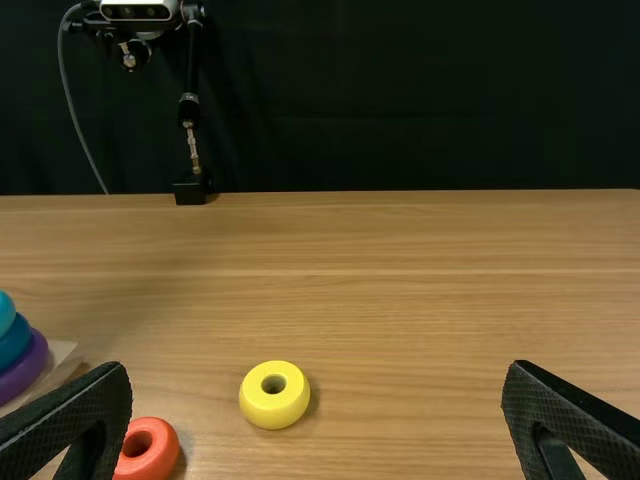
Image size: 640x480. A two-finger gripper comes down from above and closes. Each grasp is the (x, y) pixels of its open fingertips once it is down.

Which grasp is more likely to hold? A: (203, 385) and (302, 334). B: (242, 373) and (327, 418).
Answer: B

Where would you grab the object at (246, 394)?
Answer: [[226, 411], [325, 393]]

